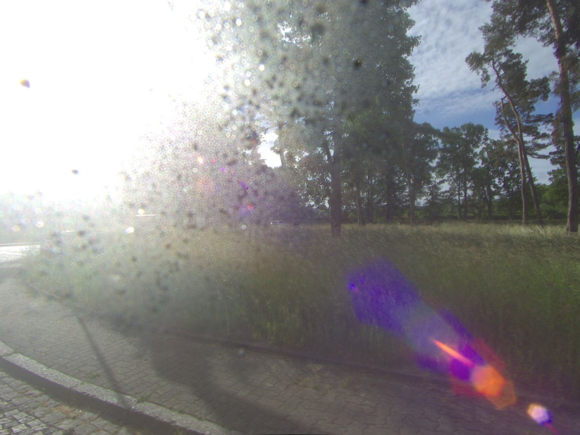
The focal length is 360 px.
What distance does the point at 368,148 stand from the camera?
60.5 ft

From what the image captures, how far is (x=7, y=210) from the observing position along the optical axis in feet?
188

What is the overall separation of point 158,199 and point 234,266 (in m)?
52.9

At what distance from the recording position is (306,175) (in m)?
19.8

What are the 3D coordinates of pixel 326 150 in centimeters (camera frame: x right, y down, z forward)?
(218, -388, 2148)

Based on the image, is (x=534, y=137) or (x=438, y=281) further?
(x=534, y=137)

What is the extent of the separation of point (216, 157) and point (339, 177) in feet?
38.8

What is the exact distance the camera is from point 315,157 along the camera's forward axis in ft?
68.1

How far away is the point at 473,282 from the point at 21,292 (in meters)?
8.37

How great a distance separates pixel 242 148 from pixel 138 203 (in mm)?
37137

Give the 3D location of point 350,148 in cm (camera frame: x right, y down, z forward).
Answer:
(345, -377, 2030)

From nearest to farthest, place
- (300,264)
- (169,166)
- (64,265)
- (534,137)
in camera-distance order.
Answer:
(300,264) → (64,265) → (169,166) → (534,137)

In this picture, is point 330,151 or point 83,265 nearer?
point 83,265

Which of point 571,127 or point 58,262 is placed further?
point 58,262

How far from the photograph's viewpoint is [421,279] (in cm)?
368

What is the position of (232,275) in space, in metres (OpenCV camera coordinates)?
(-0.86, 0.83, 5.29)

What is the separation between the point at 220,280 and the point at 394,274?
2443 millimetres

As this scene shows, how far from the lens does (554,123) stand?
22.9ft

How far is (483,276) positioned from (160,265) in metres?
4.44

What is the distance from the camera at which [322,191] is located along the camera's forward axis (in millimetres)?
22180

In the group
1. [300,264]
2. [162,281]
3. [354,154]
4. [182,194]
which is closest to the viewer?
[300,264]

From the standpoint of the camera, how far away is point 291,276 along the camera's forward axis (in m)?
4.80

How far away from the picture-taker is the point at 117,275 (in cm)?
623
